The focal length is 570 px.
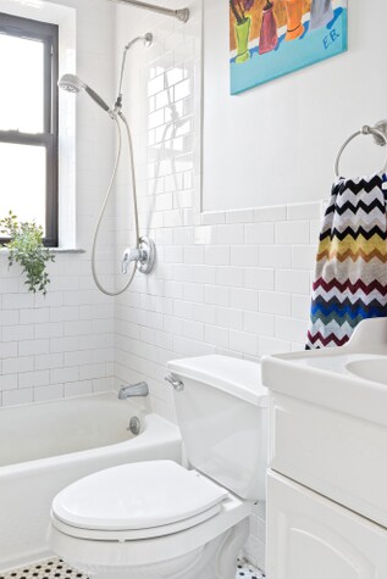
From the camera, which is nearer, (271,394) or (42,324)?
(271,394)

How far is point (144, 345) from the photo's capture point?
104 inches

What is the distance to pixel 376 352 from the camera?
4.29ft

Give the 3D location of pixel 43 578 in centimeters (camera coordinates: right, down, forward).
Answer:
(-51, 98, 195)

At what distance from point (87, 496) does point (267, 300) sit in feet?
2.67

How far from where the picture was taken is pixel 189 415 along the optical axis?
187 centimetres

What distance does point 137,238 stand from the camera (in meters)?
2.61

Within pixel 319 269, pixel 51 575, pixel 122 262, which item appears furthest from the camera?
pixel 122 262

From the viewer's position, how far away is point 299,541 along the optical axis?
3.73 feet

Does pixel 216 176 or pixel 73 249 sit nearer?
pixel 216 176

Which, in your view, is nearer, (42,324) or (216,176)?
(216,176)

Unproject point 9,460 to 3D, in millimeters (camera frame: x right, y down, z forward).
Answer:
(-830, 764, 2540)

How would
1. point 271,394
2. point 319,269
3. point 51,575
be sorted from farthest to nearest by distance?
point 51,575
point 319,269
point 271,394

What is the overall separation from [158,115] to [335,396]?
1.81 m

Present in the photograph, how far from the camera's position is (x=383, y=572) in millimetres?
964

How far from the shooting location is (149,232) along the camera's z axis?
257 centimetres

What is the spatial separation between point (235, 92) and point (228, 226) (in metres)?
0.47

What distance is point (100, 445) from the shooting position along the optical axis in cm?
272

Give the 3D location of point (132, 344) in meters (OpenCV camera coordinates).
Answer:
(-0.30, 0.26, 2.76)

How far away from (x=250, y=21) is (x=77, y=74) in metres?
1.17

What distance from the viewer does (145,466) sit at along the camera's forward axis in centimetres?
176

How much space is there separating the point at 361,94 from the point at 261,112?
0.43m

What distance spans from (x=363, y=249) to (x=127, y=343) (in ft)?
5.28
